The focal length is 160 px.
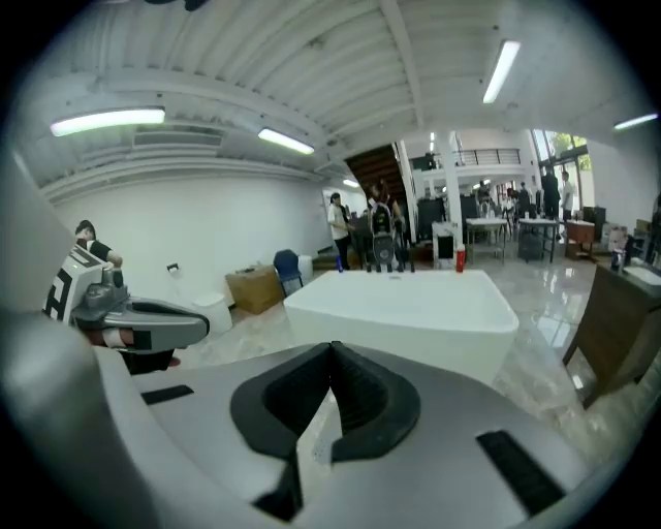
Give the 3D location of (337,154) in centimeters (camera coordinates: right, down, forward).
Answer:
(9.9, -252.9, 316.8)

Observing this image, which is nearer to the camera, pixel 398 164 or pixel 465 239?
pixel 465 239

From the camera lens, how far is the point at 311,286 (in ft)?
4.311

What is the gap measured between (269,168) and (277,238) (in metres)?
1.400

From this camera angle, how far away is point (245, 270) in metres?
2.313

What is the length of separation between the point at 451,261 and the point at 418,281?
1.993 meters

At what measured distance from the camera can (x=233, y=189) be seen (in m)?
2.348

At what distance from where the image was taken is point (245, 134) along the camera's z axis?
1683 mm

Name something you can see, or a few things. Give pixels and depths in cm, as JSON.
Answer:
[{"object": "bathtub", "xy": [412, 300], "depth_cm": 80.2}]

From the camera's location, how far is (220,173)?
2.030 metres

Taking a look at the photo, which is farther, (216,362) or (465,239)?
(465,239)

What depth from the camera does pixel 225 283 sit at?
225.9 centimetres

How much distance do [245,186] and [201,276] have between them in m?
1.773

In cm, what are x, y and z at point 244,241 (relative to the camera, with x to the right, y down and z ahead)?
(-159.0, -40.8, 256.4)

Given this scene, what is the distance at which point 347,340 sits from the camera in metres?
0.856

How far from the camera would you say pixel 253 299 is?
2.023 metres

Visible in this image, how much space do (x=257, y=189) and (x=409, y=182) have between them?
3.234m

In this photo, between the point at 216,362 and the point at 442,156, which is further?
the point at 442,156
